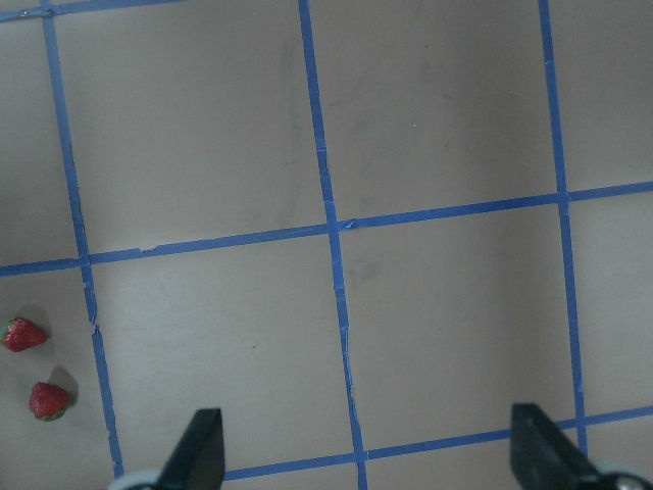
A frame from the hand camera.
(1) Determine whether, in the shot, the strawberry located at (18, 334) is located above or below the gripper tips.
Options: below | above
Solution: above
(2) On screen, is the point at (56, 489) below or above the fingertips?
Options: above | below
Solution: below
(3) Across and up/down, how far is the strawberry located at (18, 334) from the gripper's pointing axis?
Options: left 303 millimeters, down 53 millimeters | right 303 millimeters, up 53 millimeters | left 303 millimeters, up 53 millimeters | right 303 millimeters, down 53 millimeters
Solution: left 303 millimeters, down 53 millimeters
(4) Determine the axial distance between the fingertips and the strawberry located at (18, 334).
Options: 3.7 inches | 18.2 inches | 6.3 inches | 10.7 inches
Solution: 10.7 inches
